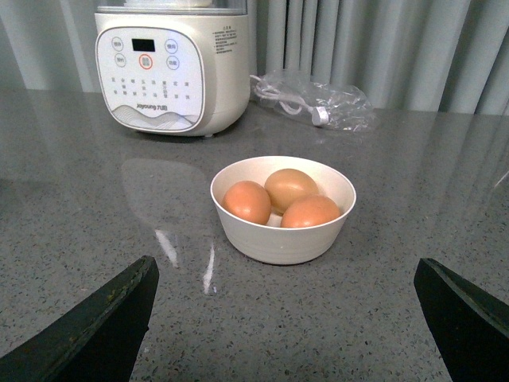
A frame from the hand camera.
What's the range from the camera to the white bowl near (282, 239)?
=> 222mm
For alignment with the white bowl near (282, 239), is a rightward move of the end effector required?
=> yes
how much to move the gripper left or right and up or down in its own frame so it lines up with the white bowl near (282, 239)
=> right by 11mm / down by 68mm
